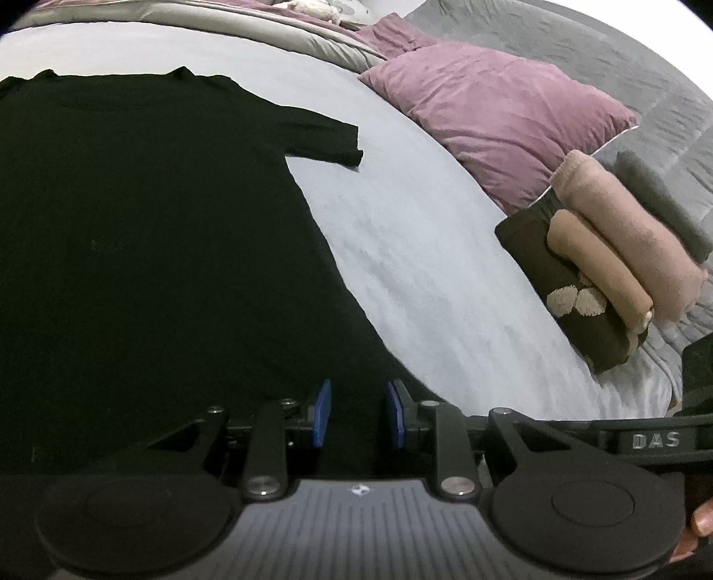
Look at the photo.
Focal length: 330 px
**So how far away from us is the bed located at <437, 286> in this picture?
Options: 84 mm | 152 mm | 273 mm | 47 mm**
273 mm

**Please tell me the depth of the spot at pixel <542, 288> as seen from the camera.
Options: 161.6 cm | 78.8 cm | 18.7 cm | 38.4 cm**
38.4 cm

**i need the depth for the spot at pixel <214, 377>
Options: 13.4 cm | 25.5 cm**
13.4 cm

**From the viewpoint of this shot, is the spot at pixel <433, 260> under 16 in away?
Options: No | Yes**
Yes

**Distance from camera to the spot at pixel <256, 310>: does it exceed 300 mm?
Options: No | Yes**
No

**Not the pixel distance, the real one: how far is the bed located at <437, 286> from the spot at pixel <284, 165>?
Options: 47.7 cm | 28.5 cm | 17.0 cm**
17.0 cm

